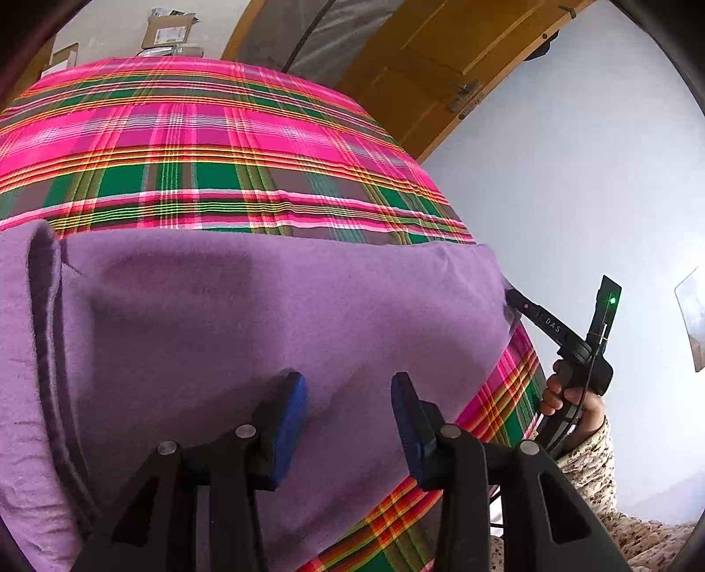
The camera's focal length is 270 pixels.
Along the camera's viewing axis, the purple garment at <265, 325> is 13 centimeters out.
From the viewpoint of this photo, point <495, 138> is 94 centimeters away.
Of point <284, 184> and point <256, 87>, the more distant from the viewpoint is point <256, 87>.
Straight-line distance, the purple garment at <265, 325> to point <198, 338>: 3 centimeters.
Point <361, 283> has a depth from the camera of 17 centimeters.
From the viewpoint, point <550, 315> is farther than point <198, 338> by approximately 13 centimeters.
